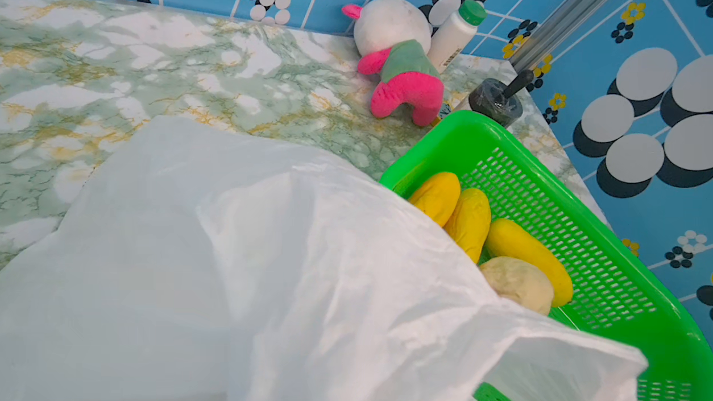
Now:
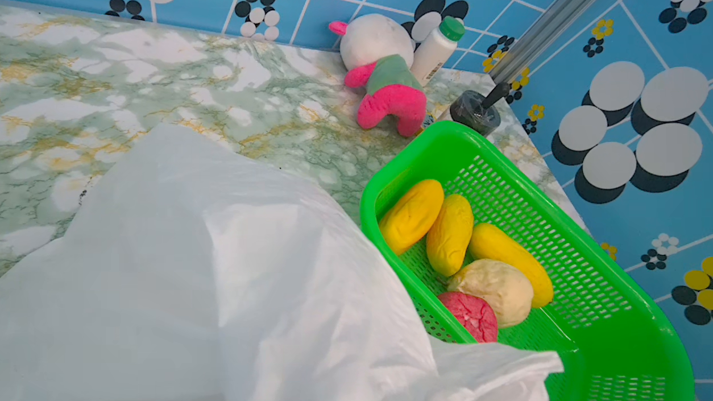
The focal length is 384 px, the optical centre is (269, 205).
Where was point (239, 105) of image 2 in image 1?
[248, 92]
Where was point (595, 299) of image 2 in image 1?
[617, 299]
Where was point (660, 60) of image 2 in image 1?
[695, 47]
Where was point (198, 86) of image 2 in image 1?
[205, 72]
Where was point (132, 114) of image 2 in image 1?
[137, 101]
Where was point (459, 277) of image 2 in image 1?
hidden
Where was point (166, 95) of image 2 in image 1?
[172, 82]
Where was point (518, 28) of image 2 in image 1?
[542, 12]
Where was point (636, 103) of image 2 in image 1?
[667, 93]
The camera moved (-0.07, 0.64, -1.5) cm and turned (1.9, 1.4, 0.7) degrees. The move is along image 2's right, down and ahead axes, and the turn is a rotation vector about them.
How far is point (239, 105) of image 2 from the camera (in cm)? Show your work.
Same point in image 1: (248, 92)
Lens distortion: small, but non-square pixels can throw off triangulation
Depth by eye ≈ 50.5 cm
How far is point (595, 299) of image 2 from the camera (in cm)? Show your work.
Same point in image 1: (617, 299)
Lens distortion: small
Without the rotation = (617, 299) rotated by (-1.9, -1.4, -0.7) degrees = (604, 306)
Parallax in x = 604 - 595 = 9 px, too small to triangulate
Depth by eye ≈ 47.7 cm
